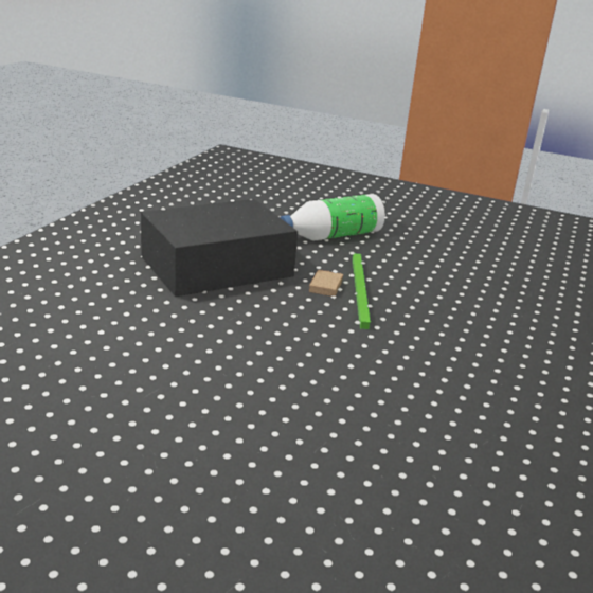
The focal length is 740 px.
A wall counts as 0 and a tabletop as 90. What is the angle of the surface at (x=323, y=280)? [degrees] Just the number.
90
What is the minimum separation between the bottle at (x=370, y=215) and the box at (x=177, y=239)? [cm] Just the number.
4.2
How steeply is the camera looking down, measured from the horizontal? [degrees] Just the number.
27
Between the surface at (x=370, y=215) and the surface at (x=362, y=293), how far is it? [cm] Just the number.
24.2
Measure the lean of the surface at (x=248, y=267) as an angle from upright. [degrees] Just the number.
0
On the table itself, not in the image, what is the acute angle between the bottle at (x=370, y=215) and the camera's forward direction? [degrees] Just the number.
58
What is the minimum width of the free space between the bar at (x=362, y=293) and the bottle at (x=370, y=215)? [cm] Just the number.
6.8
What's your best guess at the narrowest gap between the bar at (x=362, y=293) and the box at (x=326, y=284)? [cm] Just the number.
2.0
